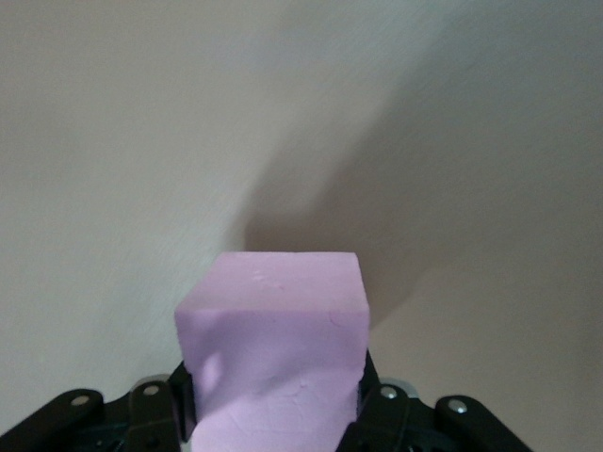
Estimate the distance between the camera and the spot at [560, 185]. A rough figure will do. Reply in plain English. The depth is 174 mm.
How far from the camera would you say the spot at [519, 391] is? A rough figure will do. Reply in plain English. Estimated at 199 mm.
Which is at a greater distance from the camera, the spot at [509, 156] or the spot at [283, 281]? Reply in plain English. Looks like the spot at [509, 156].
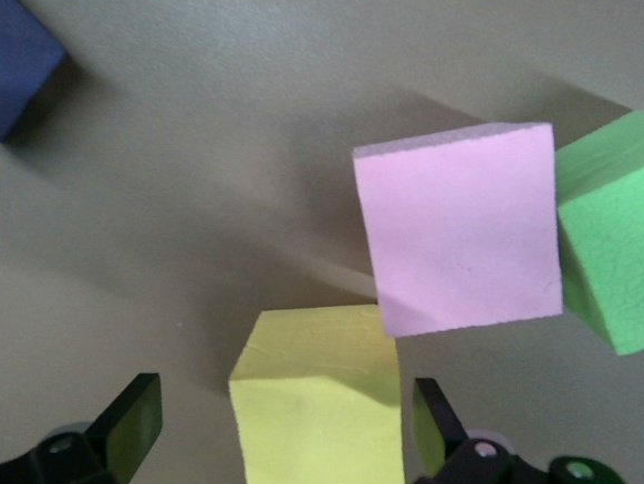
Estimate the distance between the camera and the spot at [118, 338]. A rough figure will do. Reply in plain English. The depth is 228 mm.
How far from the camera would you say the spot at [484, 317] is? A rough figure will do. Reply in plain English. Estimated at 146 mm.
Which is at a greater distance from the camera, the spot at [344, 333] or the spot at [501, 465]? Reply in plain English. Looks like the spot at [344, 333].
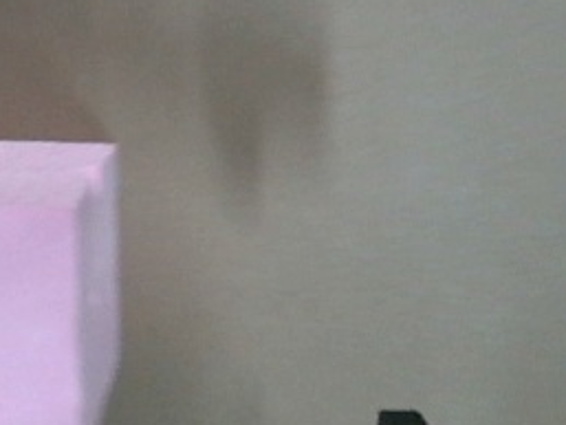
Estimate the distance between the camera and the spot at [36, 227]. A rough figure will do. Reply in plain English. The depth is 160 mm.
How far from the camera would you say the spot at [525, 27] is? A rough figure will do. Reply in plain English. Estimated at 221 mm.
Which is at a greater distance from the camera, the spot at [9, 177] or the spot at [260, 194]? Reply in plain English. Looks like the spot at [260, 194].
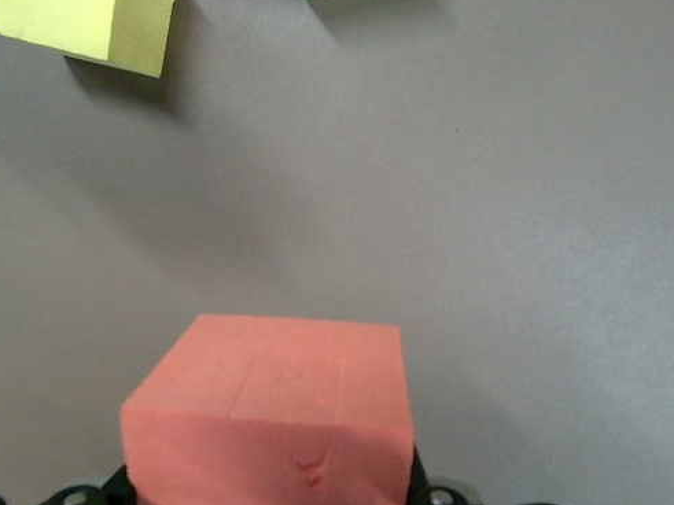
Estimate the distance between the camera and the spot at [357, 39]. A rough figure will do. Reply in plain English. The depth is 297 mm.
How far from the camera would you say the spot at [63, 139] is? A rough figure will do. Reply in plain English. Estimated at 323 mm.
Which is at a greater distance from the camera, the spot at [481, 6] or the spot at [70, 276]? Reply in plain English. Looks like the spot at [70, 276].
